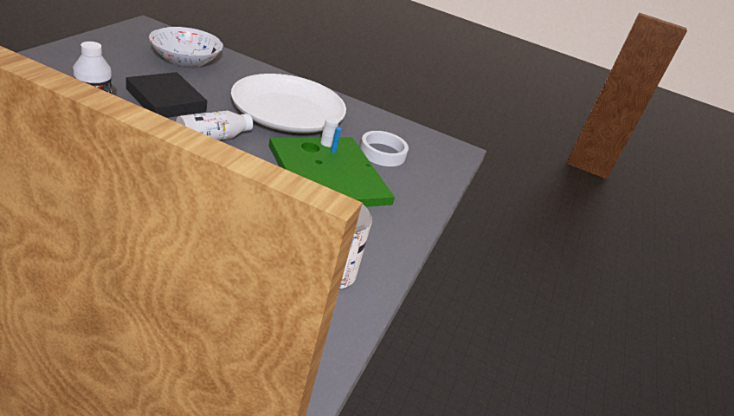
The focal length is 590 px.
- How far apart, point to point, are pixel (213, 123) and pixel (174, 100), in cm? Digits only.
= 13
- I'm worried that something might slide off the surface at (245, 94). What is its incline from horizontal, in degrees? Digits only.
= 29
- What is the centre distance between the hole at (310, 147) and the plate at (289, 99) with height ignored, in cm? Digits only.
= 16
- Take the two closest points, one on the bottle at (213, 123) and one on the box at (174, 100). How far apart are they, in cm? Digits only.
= 6
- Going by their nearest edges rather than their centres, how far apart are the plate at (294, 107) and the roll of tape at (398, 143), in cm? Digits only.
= 6
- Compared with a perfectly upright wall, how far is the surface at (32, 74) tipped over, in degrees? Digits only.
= 90
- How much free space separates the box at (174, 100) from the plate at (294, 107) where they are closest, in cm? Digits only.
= 5
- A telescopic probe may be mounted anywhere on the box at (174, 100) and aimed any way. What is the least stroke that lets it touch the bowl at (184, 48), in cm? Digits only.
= 5
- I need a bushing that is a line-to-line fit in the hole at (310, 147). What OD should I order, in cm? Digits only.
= 3
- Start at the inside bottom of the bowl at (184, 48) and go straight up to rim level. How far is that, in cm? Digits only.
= 4
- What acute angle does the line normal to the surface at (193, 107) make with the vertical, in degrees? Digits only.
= 89
